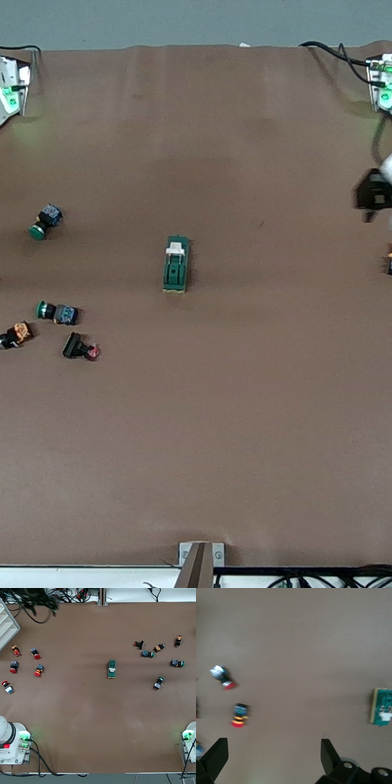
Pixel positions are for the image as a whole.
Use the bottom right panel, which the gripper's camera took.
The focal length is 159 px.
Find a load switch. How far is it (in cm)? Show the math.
Pixel: (381, 707)
Edges: (380, 726), (385, 688)
Size in pixels = sqrt((385 - 380)^2 + (726 - 688)^2) = 38 px
Physical size ≈ 12.6 cm
Distance = focal length * physical size / size in pixels = 159 * 12.6 / 38 = 52.7 cm
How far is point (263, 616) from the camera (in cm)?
49.0
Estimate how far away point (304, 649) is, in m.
0.508
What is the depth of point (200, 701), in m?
0.543
